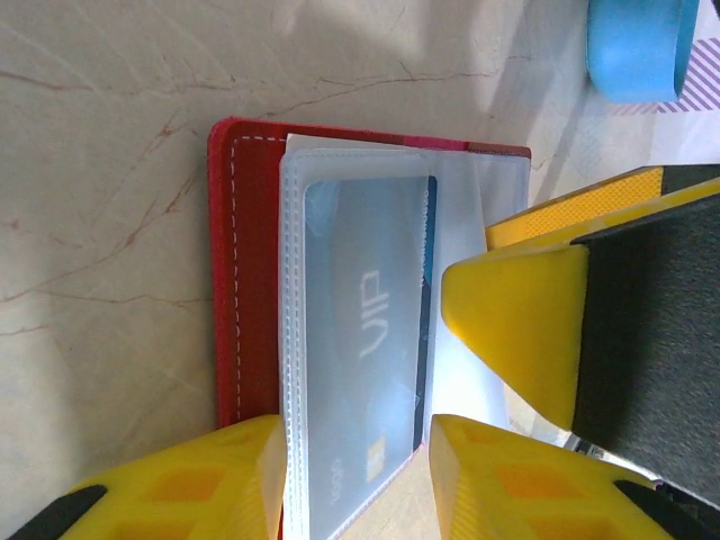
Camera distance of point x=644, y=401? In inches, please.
2.9 in, roughly.
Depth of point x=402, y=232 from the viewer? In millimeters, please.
Around 116 mm.
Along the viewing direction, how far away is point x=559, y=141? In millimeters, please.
Around 241 mm.
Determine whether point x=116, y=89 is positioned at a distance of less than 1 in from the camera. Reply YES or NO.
NO
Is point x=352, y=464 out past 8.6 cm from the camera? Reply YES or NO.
YES
